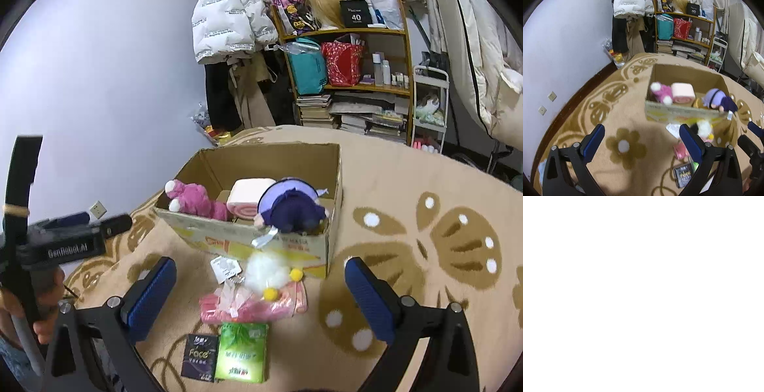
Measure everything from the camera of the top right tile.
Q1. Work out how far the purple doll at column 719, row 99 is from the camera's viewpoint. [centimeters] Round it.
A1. 17

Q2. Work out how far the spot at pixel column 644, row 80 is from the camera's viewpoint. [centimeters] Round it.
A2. 38

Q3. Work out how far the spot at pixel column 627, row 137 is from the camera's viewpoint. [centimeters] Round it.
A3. 25

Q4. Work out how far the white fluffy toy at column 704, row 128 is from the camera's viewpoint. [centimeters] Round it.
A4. 19

